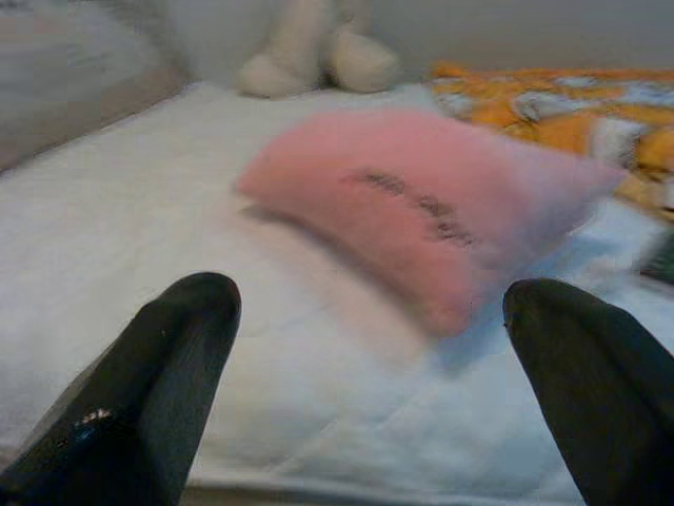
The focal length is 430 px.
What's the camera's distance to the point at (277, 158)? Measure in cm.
51.7 cm
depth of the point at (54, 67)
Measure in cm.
88.6 cm
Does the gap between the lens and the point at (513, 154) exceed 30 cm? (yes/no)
Yes
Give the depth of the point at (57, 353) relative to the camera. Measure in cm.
40.1 cm
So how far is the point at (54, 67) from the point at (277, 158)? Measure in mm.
691 mm
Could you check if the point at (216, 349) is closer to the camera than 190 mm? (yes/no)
Yes
